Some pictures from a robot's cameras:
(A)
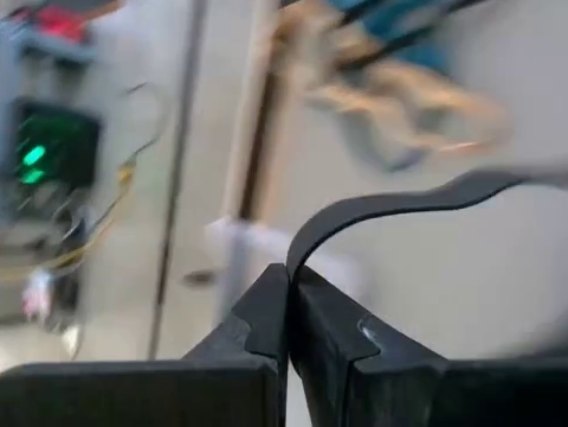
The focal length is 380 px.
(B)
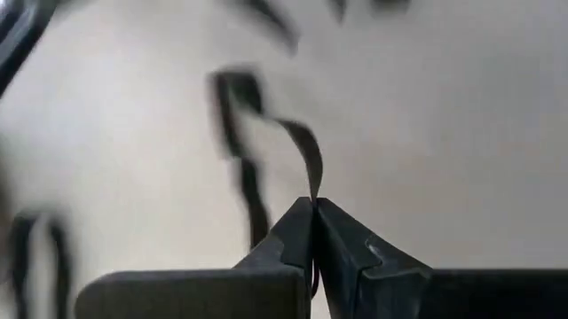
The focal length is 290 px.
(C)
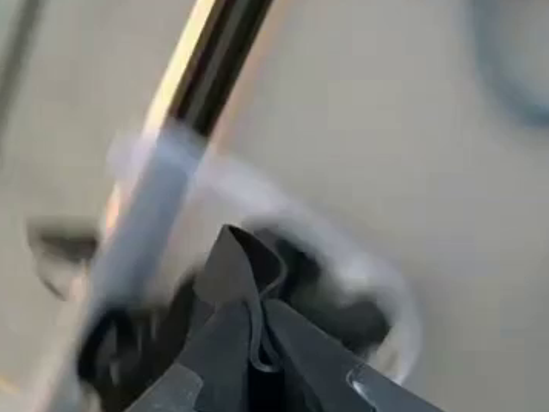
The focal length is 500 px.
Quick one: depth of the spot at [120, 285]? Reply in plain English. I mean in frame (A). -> Seen from the camera, the spot at [120, 285] lies at a depth of 2.25 meters.
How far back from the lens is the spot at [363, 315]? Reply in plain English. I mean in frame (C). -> Measured from the camera, the spot at [363, 315] is 0.20 meters away.
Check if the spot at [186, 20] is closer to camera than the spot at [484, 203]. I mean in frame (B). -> No.
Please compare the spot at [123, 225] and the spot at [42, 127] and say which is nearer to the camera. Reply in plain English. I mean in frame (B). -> From the camera's viewpoint, the closer of the spot at [123, 225] and the spot at [42, 127] is the spot at [123, 225].
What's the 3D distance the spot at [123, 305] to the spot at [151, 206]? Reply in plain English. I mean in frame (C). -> The vector from the spot at [123, 305] to the spot at [151, 206] has a length of 0.06 meters.
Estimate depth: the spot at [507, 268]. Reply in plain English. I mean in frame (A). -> Judging by eye, the spot at [507, 268] is 0.29 meters from the camera.
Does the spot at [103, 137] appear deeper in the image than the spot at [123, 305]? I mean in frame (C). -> Yes.
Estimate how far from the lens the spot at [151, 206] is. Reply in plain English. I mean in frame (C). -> Measured from the camera, the spot at [151, 206] is 0.25 meters away.
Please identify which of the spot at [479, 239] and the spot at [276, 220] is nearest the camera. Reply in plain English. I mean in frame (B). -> In the comparison between the spot at [479, 239] and the spot at [276, 220], the closer to the camera is the spot at [479, 239].
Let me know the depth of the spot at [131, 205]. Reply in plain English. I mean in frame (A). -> Relative to the camera, the spot at [131, 205] sits at a depth of 2.19 meters.
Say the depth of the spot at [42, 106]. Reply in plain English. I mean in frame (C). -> Measured from the camera, the spot at [42, 106] is 1.48 meters away.
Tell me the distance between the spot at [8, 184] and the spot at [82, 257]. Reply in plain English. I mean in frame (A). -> The spot at [82, 257] lies at a distance from the spot at [8, 184] of about 0.66 meters.
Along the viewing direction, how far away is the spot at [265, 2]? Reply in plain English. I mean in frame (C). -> The spot at [265, 2] appears at a camera distance of 0.26 meters.
